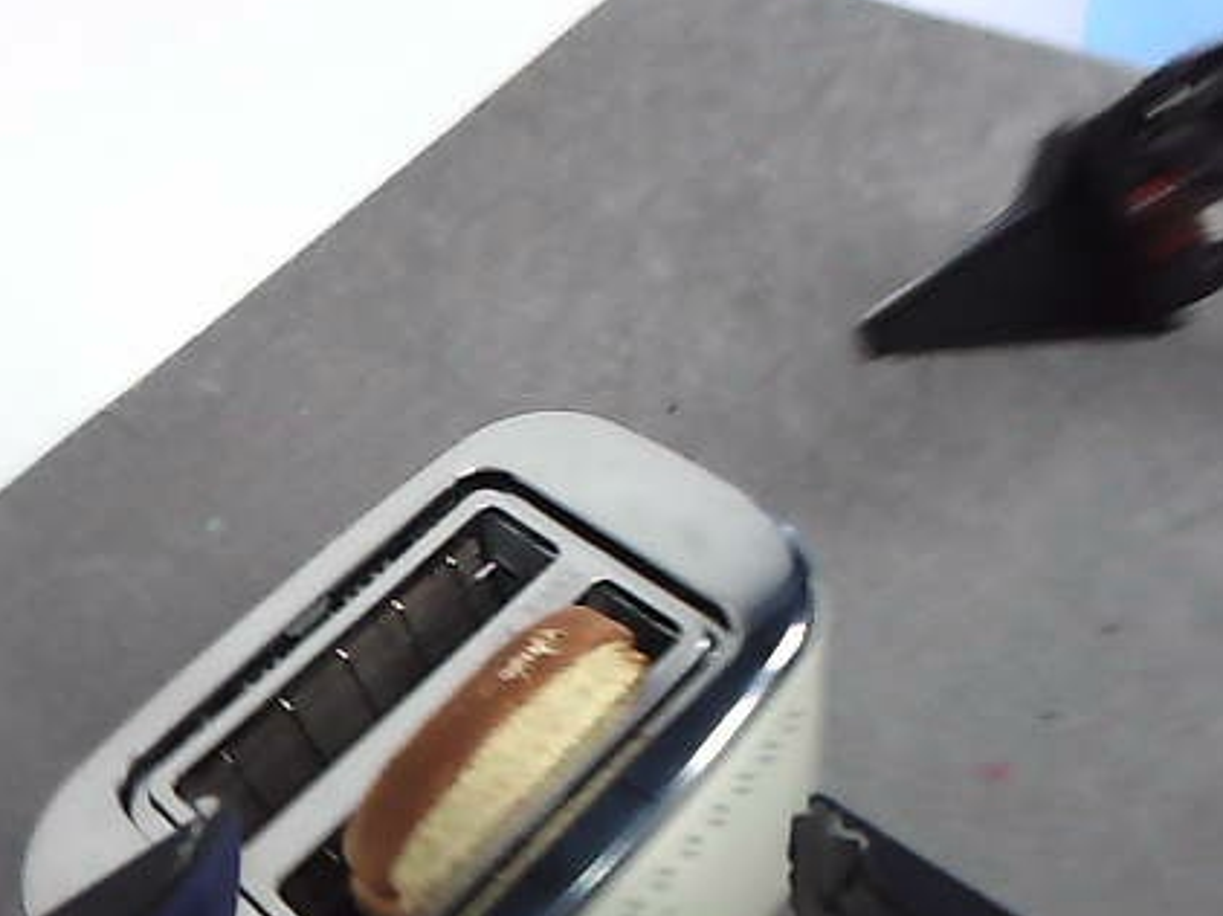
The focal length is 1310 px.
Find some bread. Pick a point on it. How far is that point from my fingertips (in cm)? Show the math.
Where the fingertips would meet: at (520, 844), depth ≈ 13.3 cm
Bread: at (482, 758), depth ≈ 34.1 cm
Forward = object depth - fingertip depth = 34.1 - 13.3 = 20.8 cm
Right of the fingertips ≈ -1.0 cm
Down from the fingertips ≈ 2.0 cm
Distance = √(forward² + right² + down²) = √(20.8² + (-1.0)² + 2.0²) = 20.9 cm
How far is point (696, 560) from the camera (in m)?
0.425
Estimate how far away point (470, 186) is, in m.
0.871
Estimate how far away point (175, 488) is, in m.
0.745
